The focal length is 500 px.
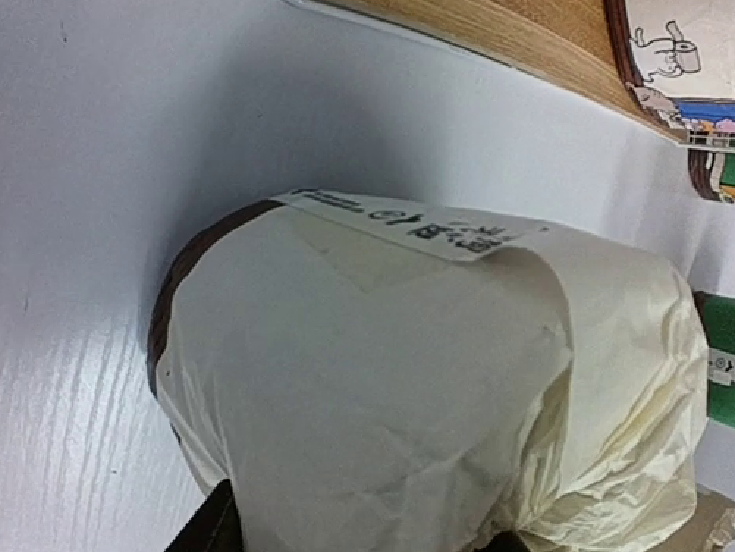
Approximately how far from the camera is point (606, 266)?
0.09m

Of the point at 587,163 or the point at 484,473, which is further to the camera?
the point at 587,163

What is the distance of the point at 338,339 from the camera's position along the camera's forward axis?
0.296ft

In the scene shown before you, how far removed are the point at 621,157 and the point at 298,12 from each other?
0.21 metres

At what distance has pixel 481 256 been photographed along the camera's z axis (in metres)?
0.09

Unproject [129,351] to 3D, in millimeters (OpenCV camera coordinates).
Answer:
(-74, 24, 143)

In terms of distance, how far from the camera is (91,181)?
0.12 meters

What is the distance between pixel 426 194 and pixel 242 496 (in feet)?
0.45

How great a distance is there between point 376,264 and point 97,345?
0.312ft

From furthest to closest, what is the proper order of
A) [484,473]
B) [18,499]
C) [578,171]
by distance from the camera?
[578,171], [18,499], [484,473]

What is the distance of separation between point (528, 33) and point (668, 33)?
2.92 inches

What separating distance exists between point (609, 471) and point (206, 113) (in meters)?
0.14

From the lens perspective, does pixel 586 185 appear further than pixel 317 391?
Yes

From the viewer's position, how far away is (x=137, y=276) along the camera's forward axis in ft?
0.46

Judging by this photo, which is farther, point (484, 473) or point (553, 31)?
point (553, 31)

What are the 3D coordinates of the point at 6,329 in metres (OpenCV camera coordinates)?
(-0.105, 0.017, 0.119)

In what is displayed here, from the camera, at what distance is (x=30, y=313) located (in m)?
0.12

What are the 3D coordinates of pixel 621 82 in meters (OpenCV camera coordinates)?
(0.136, -0.100, 0.228)

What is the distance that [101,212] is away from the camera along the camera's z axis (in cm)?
12.8

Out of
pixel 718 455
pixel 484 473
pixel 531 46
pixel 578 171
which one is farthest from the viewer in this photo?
pixel 718 455

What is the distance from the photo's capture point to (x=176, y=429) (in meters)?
0.14

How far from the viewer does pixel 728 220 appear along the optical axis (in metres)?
0.42

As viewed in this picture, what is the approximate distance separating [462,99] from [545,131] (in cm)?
5.7
